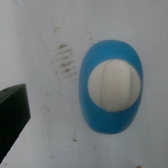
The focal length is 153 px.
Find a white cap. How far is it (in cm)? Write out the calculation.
Pixel: (114, 84)
Edge pixels: (87, 85), (141, 85)
Span in pixels = 141 - 87 = 54 px
Real span ~ 3.3 cm
Depth = focal length * real span / span in pixels = 153 * 3.3 / 54 = 9.3 cm
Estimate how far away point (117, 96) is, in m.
0.089
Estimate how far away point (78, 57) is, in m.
0.282
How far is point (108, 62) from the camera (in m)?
0.091
